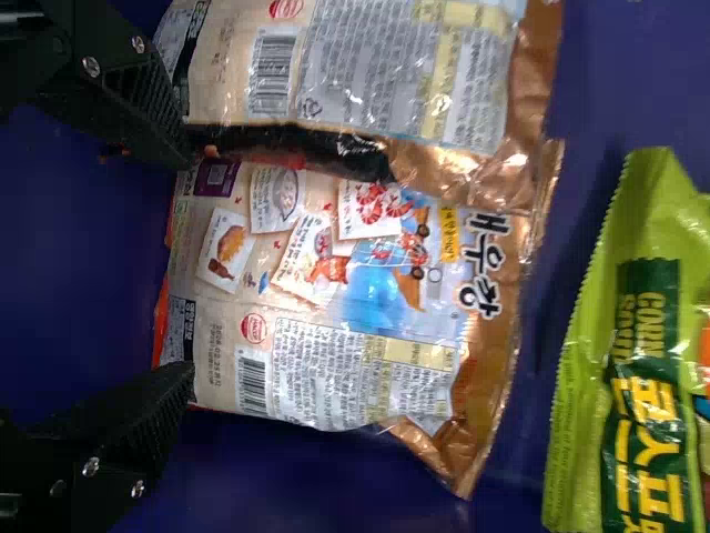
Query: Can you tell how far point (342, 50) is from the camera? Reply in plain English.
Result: It's about 18.1 cm away.
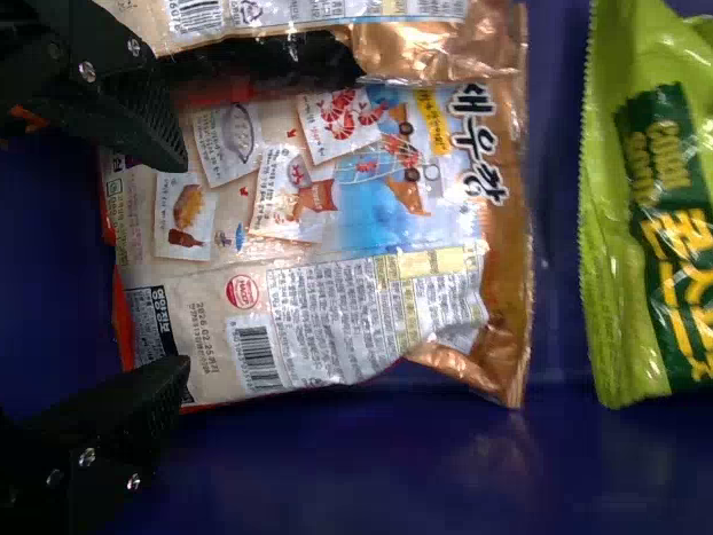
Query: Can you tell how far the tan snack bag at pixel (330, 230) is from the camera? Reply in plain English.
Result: It's about 18.6 cm away.
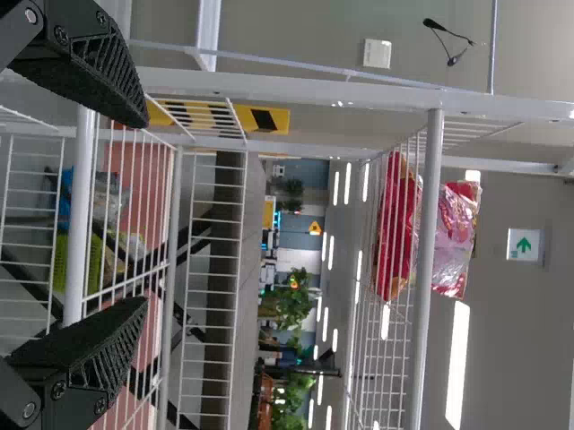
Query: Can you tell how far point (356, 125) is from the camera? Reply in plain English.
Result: It's about 154.7 cm away.
